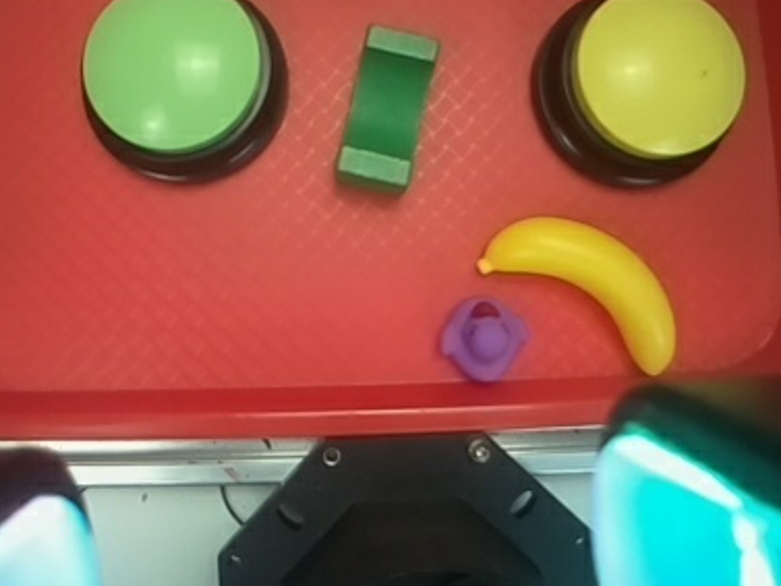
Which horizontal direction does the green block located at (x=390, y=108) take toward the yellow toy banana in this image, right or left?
Right.

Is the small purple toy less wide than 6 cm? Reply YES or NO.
YES.

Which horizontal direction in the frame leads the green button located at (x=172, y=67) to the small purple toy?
Right.

